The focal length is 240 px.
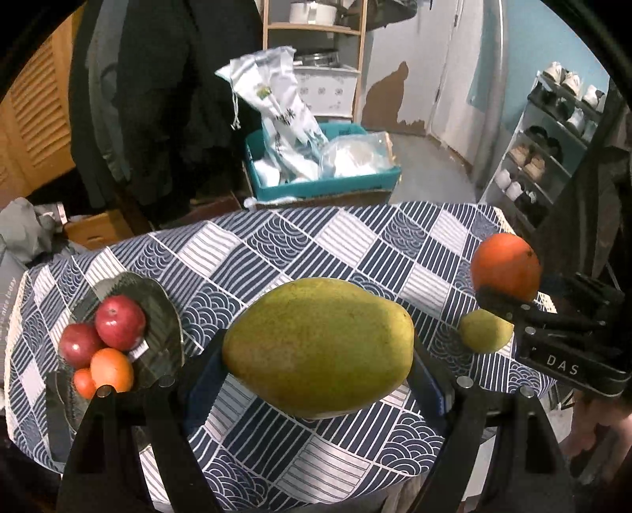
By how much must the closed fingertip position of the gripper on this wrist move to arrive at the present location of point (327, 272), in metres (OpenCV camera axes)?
(0.019, -0.025, 0.206)

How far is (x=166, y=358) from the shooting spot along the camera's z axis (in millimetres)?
243

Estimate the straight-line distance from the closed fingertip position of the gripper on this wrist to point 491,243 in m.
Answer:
0.145

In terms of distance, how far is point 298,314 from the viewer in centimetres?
8.6

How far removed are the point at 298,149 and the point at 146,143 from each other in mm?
345

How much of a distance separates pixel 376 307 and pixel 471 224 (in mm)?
451

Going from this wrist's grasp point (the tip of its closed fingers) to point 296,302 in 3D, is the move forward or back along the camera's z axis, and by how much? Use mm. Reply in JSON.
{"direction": "back", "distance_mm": 41}

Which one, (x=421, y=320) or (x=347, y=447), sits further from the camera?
(x=421, y=320)

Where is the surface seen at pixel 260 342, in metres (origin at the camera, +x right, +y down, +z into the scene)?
(-0.020, 0.028, 0.084)

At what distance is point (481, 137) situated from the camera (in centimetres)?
107.8

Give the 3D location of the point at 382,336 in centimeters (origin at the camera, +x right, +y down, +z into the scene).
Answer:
(2.5, 2.6, 8.4)

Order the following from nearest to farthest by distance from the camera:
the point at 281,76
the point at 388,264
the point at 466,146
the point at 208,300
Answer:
the point at 208,300
the point at 388,264
the point at 281,76
the point at 466,146

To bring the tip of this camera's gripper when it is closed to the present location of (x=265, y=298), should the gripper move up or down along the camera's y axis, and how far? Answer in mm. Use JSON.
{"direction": "up", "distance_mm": 22}

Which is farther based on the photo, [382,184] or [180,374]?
[382,184]

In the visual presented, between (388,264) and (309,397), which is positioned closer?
(309,397)

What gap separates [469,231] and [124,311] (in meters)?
0.583

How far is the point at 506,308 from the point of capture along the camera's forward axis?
0.117 metres

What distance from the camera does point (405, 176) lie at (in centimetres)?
118.9

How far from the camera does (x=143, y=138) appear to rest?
35.4 centimetres

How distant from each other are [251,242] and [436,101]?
6.133ft

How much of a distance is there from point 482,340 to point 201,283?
37.3 centimetres

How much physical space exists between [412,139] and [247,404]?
73.51 inches

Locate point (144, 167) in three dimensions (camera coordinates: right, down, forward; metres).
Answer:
(-0.369, -0.213, 0.399)

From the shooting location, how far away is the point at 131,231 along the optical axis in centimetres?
65.3

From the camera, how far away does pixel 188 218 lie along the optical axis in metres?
0.727

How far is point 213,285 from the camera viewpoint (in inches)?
11.42

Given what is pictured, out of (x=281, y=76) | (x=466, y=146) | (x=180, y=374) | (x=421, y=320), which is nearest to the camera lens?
(x=180, y=374)
